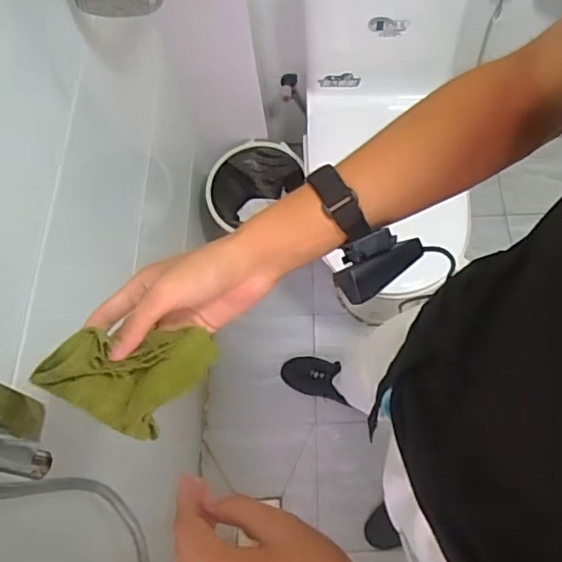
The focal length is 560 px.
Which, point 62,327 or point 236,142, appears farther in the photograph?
point 236,142

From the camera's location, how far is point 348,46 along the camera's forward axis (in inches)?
51.33

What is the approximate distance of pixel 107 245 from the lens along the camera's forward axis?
4.381 ft

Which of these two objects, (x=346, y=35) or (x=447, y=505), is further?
(x=346, y=35)

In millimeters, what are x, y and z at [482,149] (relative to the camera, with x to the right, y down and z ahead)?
(154, -101, 414)

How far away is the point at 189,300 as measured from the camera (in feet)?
1.406

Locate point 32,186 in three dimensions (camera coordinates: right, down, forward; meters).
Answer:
(-0.501, -0.194, 1.201)

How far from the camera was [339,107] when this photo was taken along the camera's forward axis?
56.55 inches

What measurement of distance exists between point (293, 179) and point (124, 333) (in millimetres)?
1167

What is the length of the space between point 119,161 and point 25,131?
0.221 metres

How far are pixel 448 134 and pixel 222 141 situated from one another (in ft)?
3.714

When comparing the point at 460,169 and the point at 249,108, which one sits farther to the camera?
the point at 249,108

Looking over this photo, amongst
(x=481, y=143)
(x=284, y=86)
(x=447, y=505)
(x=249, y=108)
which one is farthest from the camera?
(x=284, y=86)

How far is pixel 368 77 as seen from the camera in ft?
4.545

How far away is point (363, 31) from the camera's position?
126.0 cm

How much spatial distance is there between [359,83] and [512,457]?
1.206 m

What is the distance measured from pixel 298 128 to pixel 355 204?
151.2cm

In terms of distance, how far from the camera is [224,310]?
18.37 inches

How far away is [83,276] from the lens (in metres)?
1.308

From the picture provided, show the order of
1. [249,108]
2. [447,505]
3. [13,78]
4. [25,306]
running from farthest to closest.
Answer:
[249,108] → [25,306] → [13,78] → [447,505]

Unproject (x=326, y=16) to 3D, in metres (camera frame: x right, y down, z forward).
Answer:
(0.101, -0.590, 1.223)

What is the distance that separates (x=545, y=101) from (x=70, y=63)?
3.243ft

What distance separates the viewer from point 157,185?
1.442m
